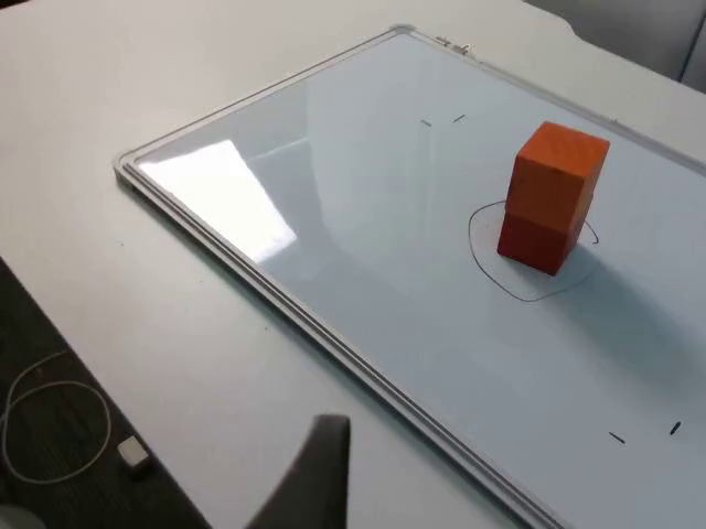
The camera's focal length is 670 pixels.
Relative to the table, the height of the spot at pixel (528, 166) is 104mm.
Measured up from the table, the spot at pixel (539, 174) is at 100mm.
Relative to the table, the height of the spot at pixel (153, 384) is 0mm.
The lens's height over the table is 390mm.
